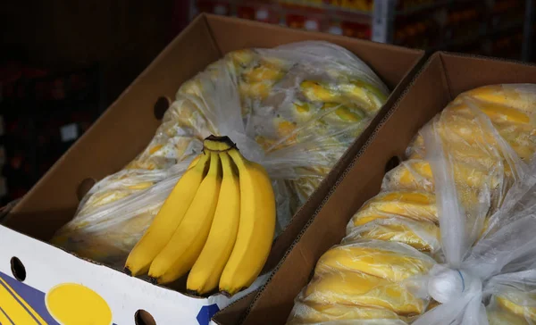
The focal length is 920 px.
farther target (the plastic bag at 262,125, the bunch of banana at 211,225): The plastic bag.
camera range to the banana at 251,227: 1.2 m.
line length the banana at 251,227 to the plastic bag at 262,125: 0.4 m.
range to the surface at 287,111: 1.6 m.
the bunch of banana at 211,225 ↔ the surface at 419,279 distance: 0.3 m.
